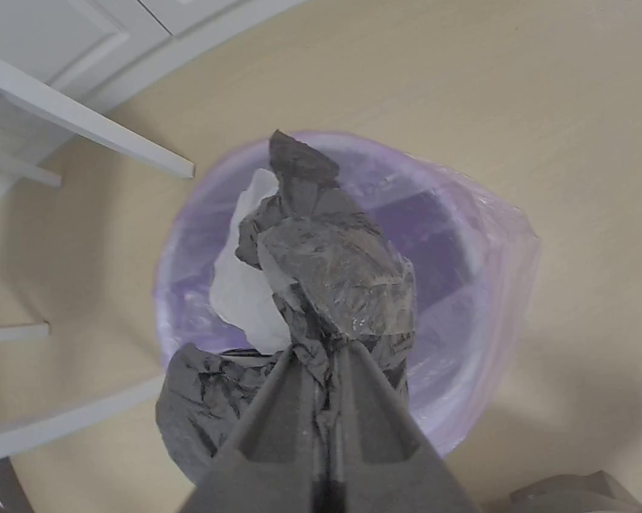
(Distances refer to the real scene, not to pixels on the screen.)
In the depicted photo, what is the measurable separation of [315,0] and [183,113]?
325mm

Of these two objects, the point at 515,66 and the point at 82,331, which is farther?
the point at 82,331

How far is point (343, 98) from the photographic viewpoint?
44.2 centimetres

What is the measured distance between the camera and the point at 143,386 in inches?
15.89

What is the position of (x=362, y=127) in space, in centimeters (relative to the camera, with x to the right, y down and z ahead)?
(6.3, -19.0, 43.7)

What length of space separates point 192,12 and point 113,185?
35.7cm

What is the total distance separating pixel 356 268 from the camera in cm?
10.2

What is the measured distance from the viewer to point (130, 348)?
520 mm

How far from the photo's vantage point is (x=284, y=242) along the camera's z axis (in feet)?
0.339

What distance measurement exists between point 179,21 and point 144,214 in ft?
1.119

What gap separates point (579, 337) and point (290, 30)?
67.8 centimetres

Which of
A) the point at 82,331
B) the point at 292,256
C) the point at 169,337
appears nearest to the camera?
the point at 292,256

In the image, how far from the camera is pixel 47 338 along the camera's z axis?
571 millimetres

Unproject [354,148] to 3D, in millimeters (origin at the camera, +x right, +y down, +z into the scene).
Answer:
(22, -70, 197)

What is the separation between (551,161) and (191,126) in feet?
1.936

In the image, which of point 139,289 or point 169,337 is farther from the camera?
point 139,289

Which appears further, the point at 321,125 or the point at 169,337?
the point at 321,125

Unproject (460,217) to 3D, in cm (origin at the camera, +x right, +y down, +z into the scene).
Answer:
(8.7, -2.2, 18.5)

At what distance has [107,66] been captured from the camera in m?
0.415

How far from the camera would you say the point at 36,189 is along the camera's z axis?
23.23 inches

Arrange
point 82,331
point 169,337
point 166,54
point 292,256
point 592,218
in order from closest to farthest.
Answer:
point 292,256 < point 169,337 < point 592,218 < point 166,54 < point 82,331

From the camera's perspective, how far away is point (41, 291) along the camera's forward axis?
578 millimetres

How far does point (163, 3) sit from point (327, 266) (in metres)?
0.513
